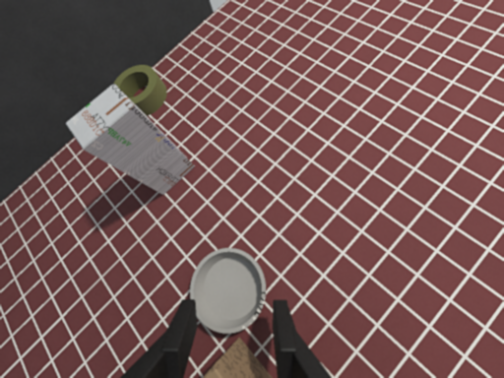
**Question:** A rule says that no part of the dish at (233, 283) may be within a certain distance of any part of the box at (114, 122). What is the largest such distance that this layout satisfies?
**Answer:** 7.1 cm

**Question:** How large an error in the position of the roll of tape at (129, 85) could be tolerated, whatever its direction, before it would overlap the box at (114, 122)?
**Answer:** 5.7 cm

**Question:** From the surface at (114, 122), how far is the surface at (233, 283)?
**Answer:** 12.7 cm

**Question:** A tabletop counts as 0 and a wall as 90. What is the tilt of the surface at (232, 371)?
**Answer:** 90°

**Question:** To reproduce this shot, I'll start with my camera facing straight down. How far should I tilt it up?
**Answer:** 22°

